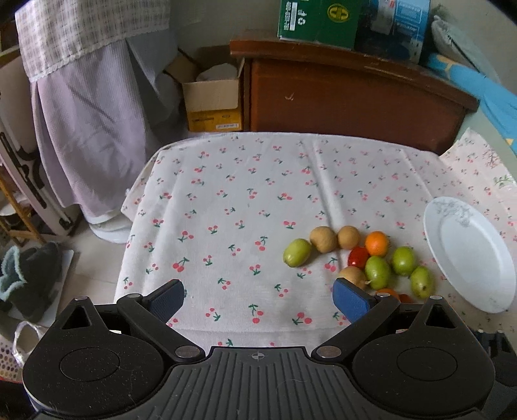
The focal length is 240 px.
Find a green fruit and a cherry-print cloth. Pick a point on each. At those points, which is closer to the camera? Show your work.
Green fruit: at (297, 253), depth ≈ 23.4 cm
Cherry-print cloth: at (216, 207), depth ≈ 29.2 cm
Depths: 23.4 < 29.2
Answer: green fruit
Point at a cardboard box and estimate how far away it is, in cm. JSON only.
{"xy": [329, 22], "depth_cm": 25.2}
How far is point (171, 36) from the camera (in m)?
0.452
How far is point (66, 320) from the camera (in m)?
0.062
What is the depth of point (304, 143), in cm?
39.1
